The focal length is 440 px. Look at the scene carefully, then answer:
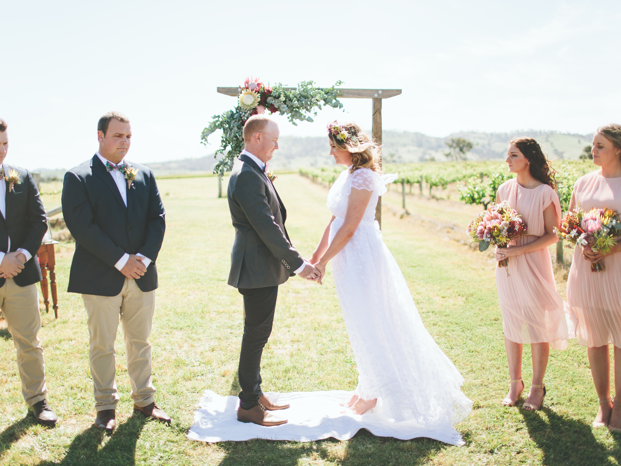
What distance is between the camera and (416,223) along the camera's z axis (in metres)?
16.6

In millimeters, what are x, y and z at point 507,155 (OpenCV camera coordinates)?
(1648, -648, 3702)

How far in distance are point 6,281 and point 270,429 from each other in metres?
2.35

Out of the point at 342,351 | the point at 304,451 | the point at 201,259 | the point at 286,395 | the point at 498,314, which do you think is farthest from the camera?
the point at 201,259

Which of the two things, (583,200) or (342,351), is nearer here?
(583,200)

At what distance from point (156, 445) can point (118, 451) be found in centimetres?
26

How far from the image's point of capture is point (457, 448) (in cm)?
319

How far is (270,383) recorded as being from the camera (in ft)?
14.0

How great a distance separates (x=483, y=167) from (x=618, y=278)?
58588 millimetres

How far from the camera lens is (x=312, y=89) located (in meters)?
4.54

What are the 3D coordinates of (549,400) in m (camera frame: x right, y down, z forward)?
(2.09, 1.46, 3.87)

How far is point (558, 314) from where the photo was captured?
3742 mm

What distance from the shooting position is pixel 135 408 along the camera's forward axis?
143 inches

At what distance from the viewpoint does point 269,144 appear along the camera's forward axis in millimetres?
3375

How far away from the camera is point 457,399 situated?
3482 millimetres

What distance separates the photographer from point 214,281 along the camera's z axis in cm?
839

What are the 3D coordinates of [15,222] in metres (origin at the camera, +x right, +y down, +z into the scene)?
(-2.32, -0.09, 3.40)

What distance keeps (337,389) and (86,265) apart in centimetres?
249

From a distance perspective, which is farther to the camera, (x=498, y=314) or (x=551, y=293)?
(x=498, y=314)

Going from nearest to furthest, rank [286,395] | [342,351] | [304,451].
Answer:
1. [304,451]
2. [286,395]
3. [342,351]

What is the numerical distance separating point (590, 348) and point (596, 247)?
89 cm

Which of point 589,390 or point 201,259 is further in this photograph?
point 201,259

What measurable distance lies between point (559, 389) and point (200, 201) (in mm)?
27103
